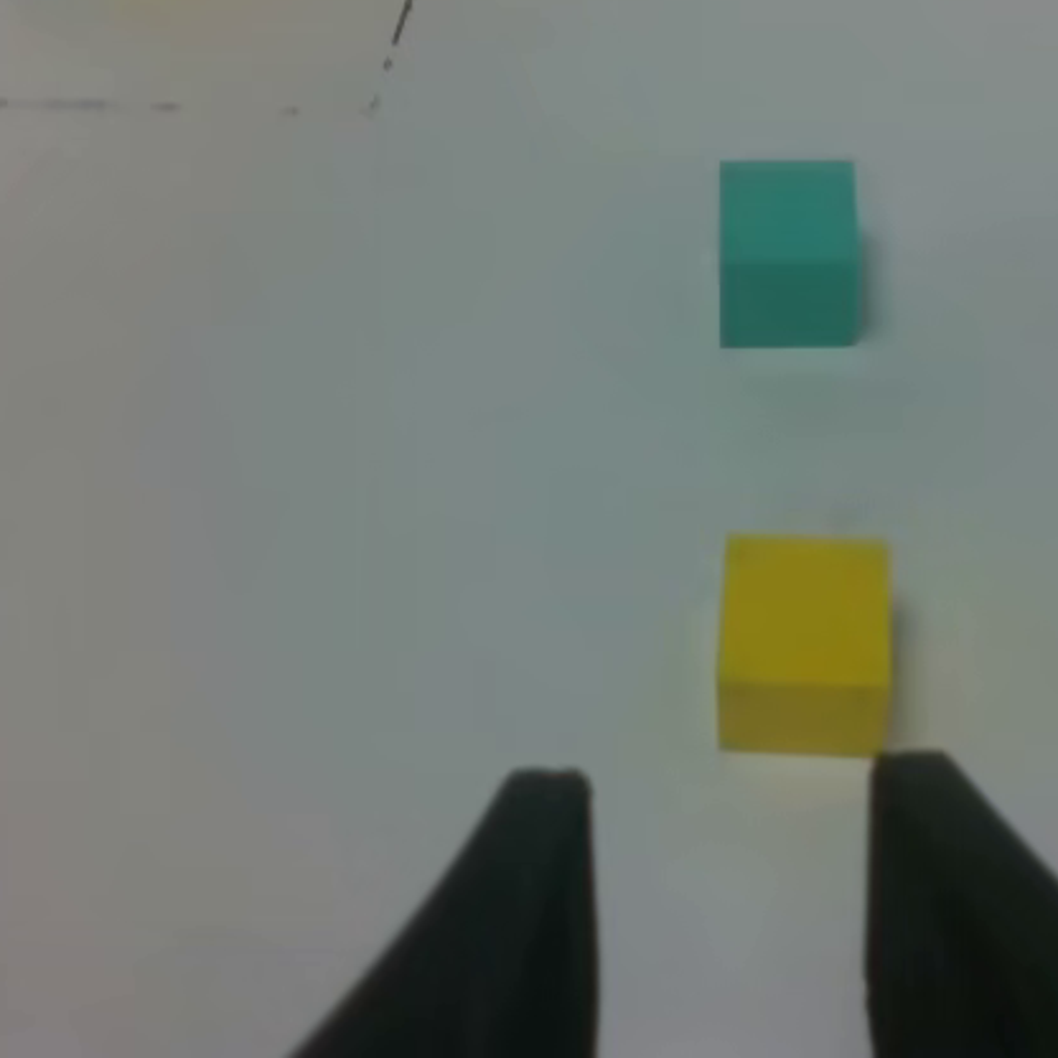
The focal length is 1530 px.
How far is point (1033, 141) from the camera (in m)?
0.484
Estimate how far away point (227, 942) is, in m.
0.334
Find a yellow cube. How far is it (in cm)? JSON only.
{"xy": [804, 642], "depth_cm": 34.2}
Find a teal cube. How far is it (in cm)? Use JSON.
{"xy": [787, 253], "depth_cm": 41.2}
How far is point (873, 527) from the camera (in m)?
0.396
